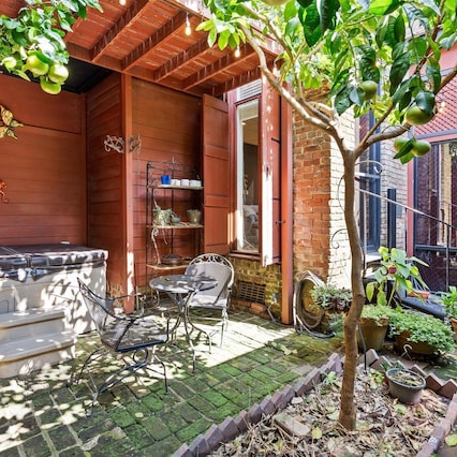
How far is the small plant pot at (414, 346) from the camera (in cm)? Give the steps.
Edge pixels: (393, 343), (435, 350)
Physical span: about 37.9 cm
Apparent span = sqrt((435 - 393)^2 + (350 - 343)^2) = 43 px
Focal length: about 310 px
Distance = focal length * physical span / apparent span = 310 * 37.9 / 43 = 273.2 cm
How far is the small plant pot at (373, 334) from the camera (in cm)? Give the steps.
Edge pixels: (373, 318), (373, 349)
Physical span: about 29.8 cm
Apparent span = 349 - 318 = 31 px
Distance = focal length * physical span / apparent span = 310 * 29.8 / 31 = 298.0 cm
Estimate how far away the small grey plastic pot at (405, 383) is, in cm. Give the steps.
Edge pixels: (387, 384), (426, 384)
Physical span: about 24.8 cm
Apparent span = 426 - 387 = 39 px
Distance = focal length * physical span / apparent span = 310 * 24.8 / 39 = 197.1 cm
